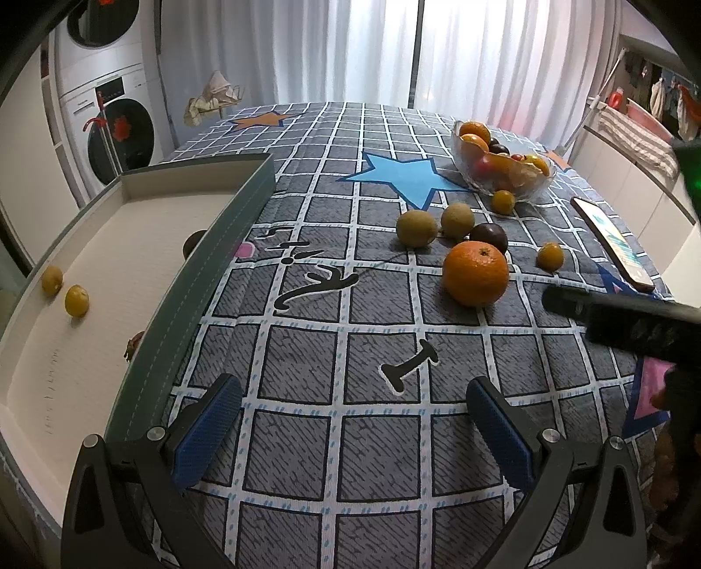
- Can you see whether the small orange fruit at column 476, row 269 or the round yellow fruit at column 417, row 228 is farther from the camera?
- The round yellow fruit
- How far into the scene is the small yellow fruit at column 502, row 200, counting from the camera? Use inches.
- About 8.2 inches
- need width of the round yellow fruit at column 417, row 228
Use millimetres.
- About 27 millimetres
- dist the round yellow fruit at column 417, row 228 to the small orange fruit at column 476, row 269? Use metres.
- About 0.052 metres
